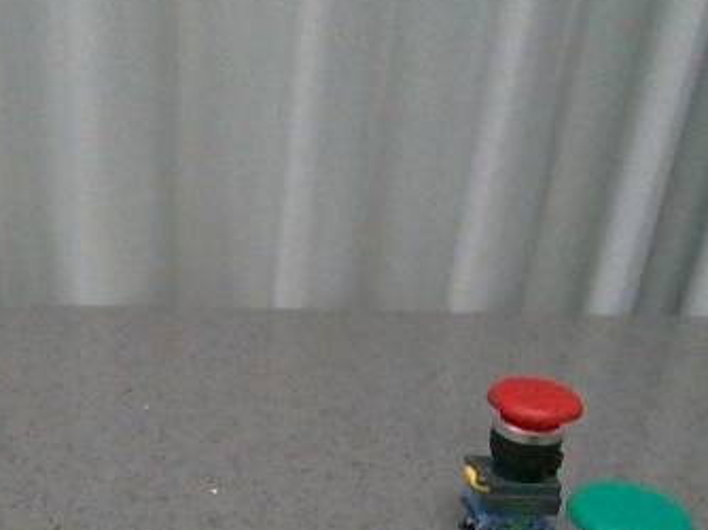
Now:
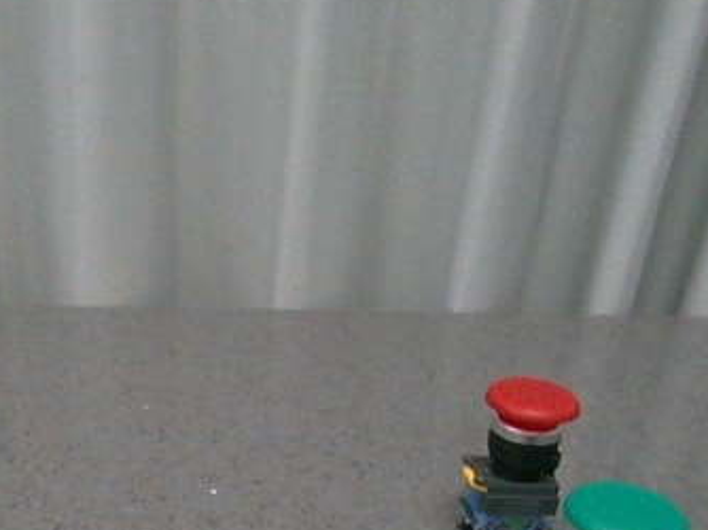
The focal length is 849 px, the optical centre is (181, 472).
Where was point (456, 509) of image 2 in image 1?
[458, 509]
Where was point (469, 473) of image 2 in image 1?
[471, 473]
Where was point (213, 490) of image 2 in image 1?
[213, 490]
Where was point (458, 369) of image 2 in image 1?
[459, 369]
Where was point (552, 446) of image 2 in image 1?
[554, 446]
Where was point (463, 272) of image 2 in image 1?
[463, 271]
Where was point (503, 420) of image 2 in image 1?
[505, 420]
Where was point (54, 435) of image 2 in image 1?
[54, 434]
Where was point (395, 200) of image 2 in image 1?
[396, 199]
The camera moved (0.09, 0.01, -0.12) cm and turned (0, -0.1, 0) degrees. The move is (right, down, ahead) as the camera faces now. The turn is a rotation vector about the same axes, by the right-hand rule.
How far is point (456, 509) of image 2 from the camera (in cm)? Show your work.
Same point in image 1: (458, 509)
Lens distortion: small
With the camera's turn undone = (458, 509) rotated by (0, 0.1, 0) degrees = (460, 509)
Parallax in x = 460 - 456 = 4 px, too small to triangulate
Depth ≈ 41.7 cm
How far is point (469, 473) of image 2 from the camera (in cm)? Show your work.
Same point in image 1: (471, 473)
Lens distortion: small
With the camera's turn undone = (471, 473) rotated by (0, 0.1, 0) degrees = (473, 473)
Parallax in x = 473 - 469 = 4 px, too small to triangulate
Depth ≈ 37.9 cm
